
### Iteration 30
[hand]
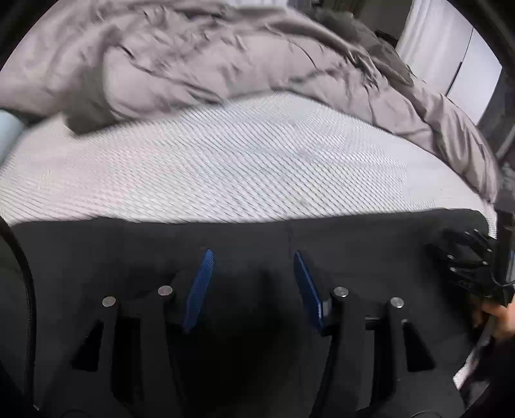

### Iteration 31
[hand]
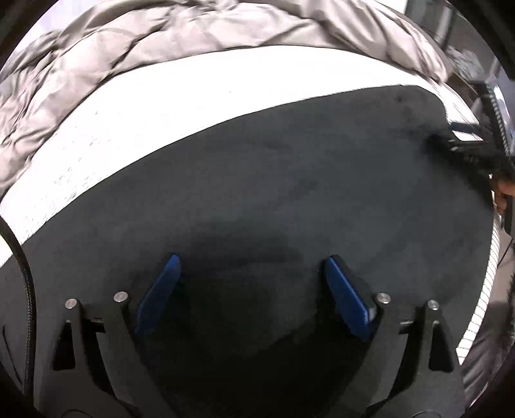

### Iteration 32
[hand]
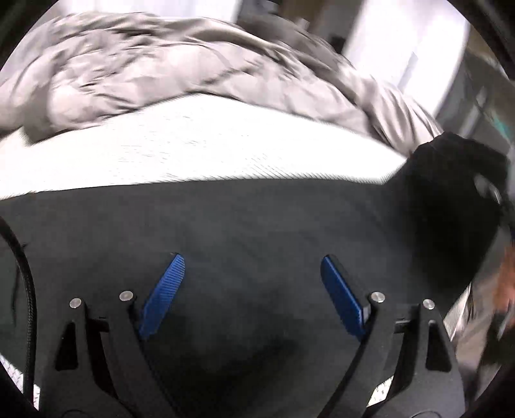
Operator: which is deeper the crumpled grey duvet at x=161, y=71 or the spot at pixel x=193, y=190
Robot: I'd go with the crumpled grey duvet at x=161, y=71.
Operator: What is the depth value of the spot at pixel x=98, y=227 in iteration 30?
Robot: Its depth is about 133mm.
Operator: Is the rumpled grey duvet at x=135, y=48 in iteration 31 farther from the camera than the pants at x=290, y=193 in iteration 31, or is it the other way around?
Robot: The rumpled grey duvet is more distant.
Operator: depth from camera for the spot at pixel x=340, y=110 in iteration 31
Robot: It's about 182mm away.
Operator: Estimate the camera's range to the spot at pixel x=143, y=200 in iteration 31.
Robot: Depth: 136mm.
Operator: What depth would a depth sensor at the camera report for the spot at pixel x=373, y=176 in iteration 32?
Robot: I'd say 380mm.
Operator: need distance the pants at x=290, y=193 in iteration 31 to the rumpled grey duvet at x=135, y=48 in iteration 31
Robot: Estimated: 466mm.
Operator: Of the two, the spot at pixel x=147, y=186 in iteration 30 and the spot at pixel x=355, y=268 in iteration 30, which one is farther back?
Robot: My answer is the spot at pixel x=147, y=186 in iteration 30.
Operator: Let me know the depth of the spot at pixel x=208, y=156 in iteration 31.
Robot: I'd estimate 154mm.
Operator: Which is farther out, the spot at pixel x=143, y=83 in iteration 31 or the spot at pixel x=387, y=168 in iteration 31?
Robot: That's the spot at pixel x=143, y=83 in iteration 31.
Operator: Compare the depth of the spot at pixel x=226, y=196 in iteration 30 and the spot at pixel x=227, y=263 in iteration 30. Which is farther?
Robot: The spot at pixel x=226, y=196 in iteration 30 is further away.
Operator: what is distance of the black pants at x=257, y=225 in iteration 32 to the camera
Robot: It's about 204mm away.
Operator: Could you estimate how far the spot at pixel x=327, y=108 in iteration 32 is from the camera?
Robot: It's 501mm away.
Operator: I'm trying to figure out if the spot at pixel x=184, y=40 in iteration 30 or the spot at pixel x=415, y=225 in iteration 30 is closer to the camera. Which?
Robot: Pretty sure it's the spot at pixel x=415, y=225 in iteration 30.
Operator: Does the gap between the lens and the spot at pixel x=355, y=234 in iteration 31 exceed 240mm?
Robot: No
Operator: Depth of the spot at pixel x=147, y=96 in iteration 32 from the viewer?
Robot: It's about 361mm away.
